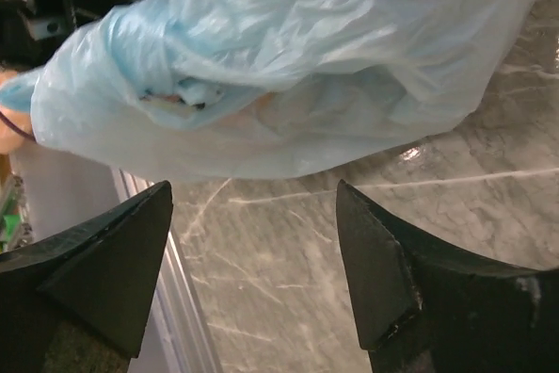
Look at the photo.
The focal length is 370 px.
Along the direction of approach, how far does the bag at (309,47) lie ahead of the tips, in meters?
0.032
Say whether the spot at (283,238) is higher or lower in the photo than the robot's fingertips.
lower
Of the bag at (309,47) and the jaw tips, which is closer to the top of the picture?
the bag at (309,47)
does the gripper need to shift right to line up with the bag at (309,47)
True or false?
true
